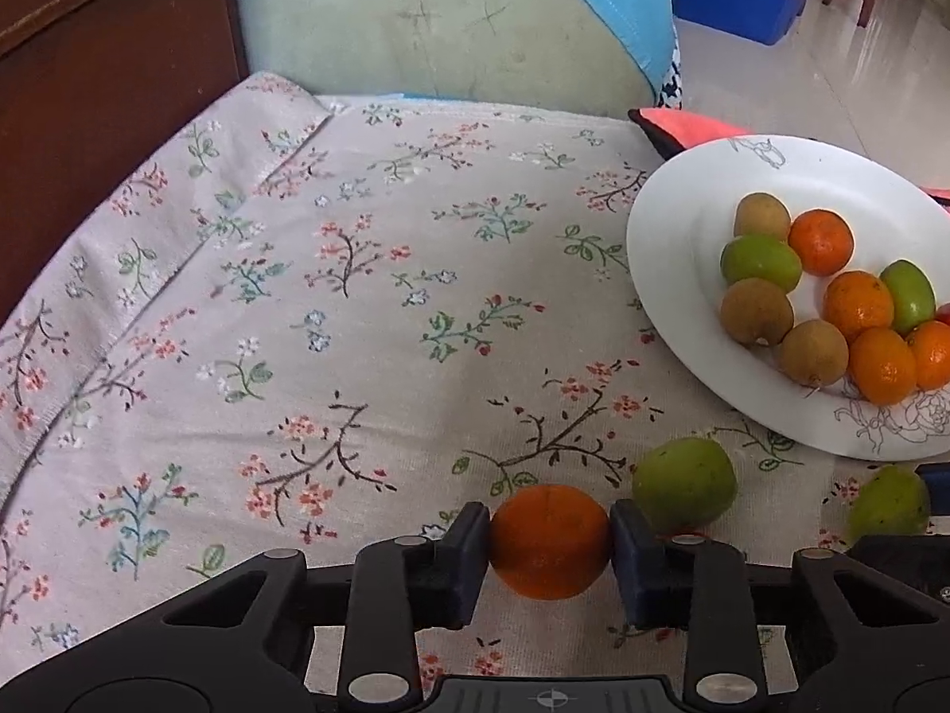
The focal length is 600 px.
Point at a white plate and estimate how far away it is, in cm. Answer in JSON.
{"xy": [683, 208], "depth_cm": 28.1}
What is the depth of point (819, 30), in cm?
171.3
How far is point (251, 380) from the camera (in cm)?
21.7
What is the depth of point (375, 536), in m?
0.18
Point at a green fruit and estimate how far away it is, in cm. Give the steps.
Location: (683, 481)
Edge pixels: (632, 496), (733, 471)
Size in pixels = √((733 - 632)² + (496 - 471)²) = 104 px
Real size ≈ 3.3 cm
Depth = focal length · real size / size in pixels = 600 · 3.3 / 104 = 19.0 cm
